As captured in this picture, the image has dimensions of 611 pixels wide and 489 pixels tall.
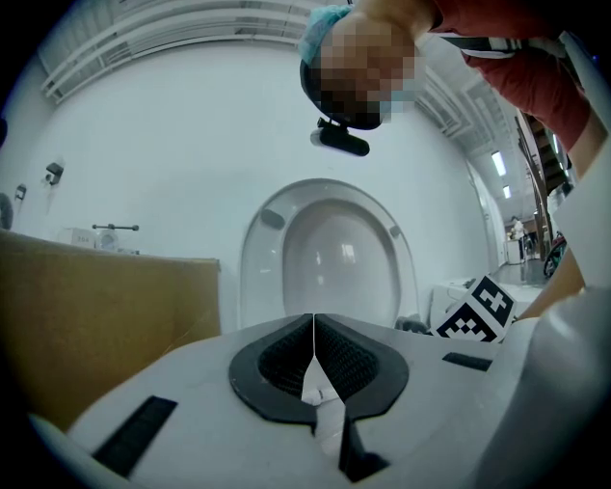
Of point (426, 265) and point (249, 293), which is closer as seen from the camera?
point (249, 293)

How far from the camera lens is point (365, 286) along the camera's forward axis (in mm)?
259

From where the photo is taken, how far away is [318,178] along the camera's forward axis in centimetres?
27.5

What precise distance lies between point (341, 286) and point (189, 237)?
42.9cm

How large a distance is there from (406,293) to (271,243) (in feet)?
0.946

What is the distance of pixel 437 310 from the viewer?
53.5 centimetres

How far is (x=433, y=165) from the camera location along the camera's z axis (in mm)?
915

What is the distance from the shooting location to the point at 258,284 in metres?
0.194

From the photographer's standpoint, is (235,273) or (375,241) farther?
(235,273)

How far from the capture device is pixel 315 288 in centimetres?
23.3

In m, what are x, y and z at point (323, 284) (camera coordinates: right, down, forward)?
(0.030, 0.067, 0.239)

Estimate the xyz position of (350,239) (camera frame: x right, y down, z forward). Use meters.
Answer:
(0.087, -0.009, 0.273)

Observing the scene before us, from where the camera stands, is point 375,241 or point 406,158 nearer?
point 375,241

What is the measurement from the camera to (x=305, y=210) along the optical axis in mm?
246

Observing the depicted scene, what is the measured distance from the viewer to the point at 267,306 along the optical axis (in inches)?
7.51

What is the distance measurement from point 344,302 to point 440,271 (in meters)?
0.875

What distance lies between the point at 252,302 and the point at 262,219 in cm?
12.1

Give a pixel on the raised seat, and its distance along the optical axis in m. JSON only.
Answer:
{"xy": [326, 258], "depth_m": 0.252}
